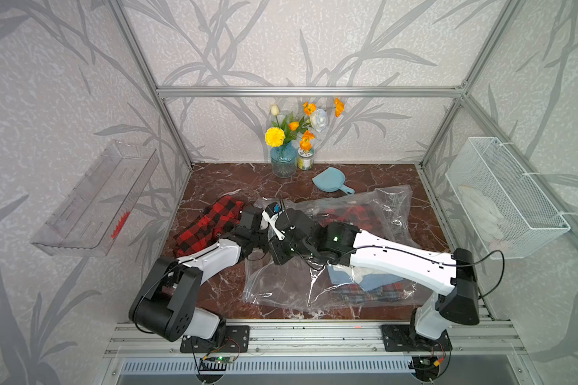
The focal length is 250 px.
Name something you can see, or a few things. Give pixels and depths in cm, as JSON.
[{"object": "small white lidded jar", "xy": [305, 162], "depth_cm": 117.7}, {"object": "blue glass flower vase", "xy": [284, 165], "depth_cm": 111.4}]
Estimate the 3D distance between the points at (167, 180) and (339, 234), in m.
0.89
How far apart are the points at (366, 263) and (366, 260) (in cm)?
1.3
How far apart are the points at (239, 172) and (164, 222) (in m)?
0.39
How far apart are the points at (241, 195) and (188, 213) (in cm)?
23.1
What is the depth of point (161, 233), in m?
1.03
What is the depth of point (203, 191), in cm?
112.4
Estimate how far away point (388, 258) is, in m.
0.46
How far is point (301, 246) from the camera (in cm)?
55.9
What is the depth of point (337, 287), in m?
0.77
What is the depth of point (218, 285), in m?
0.86
